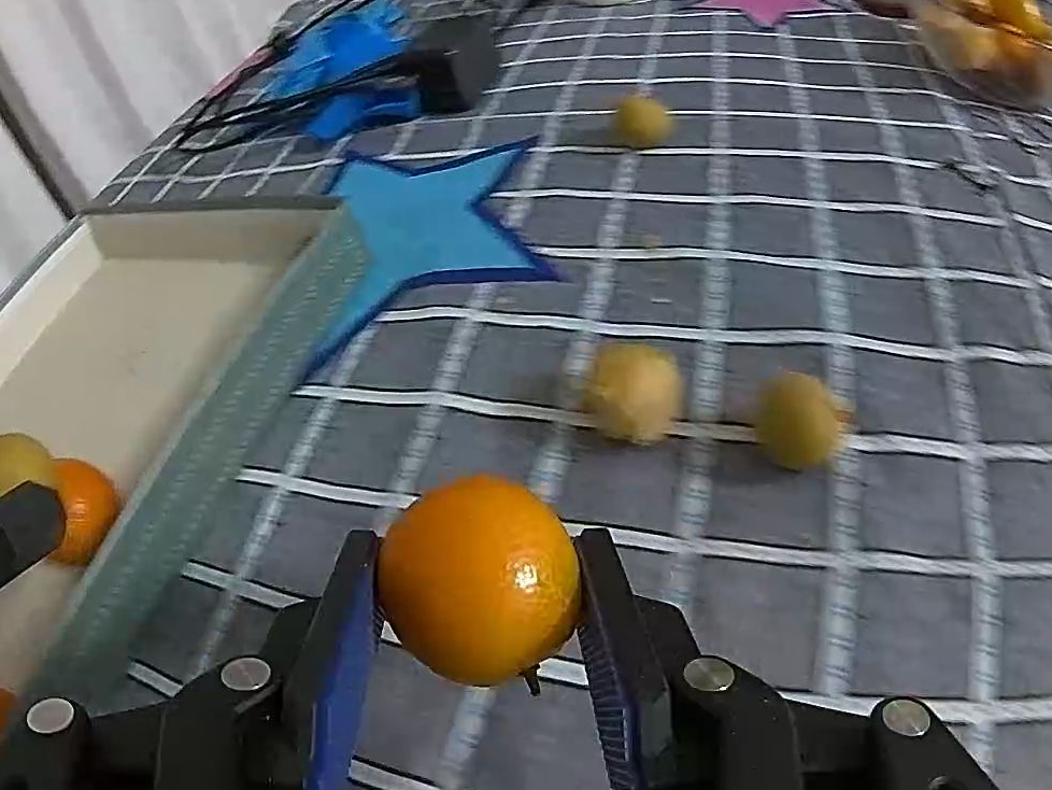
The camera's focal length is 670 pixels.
> If the smooth yellow fruit seen at (9, 460) slid steadily leftward across the picture while the orange seen at (474, 566) stayed put, would their side-to-side gap shrink at first?
no
> If you reflected this image in a mirror held along its bottom edge, would the reflection show the smooth yellow fruit seen at (9, 460) to the left or right of the orange seen at (474, 566)?
left
